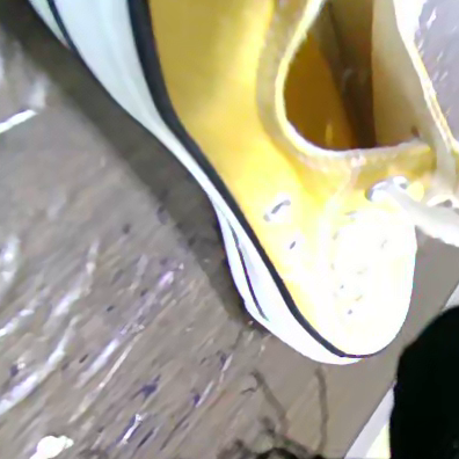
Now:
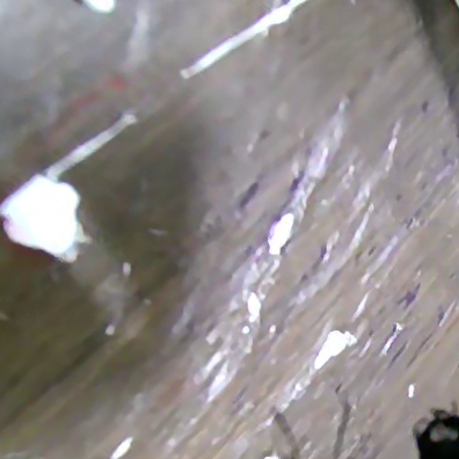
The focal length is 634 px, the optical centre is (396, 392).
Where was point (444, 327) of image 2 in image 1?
[204, 406]
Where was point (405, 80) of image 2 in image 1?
[95, 210]
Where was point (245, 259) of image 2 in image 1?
out of view
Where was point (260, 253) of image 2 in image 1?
out of view
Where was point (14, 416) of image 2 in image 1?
out of view
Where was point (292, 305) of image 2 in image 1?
out of view
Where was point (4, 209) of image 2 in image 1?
out of view
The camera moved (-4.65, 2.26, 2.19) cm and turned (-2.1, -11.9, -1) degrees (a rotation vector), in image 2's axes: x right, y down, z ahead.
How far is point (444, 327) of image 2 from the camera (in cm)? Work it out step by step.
In image 1: (204, 406)
Lens distortion: small
Without the rotation = (204, 406) rotated by (2.1, 11.9, 1) degrees = (341, 380)
Shift in x = 341 − 444 = -103 px
Pixels from centre = 341 − 396 = -55 px
Depth = (focal length × move right − pixels from centre × move ahead) ÷ shift = (634 × (-4.65) − (-55) × 2.19) ÷ (-103) = (-2948.1 − (-120.45)) ÷ (-103) = -2827.65 ÷ (-103) = 27.5 cm
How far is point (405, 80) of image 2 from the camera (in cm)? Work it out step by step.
In image 1: (95, 210)
Lens distortion: small
Without the rotation = (95, 210) rotated by (2.1, 11.9, 1) degrees = (245, 195)
Shift in x = 245 − 405 = -160 px
Pixels from centre = 245 − 396 = -151 px
Depth = (focal length × move right − pixels from centre × move ahead) ÷ shift = (634 × (-4.65) − (-151) × 2.19) ÷ (-160) = (-2948.1 − (-330.69)) ÷ (-160) = -2617.41 ÷ (-160) = 16.4 cm
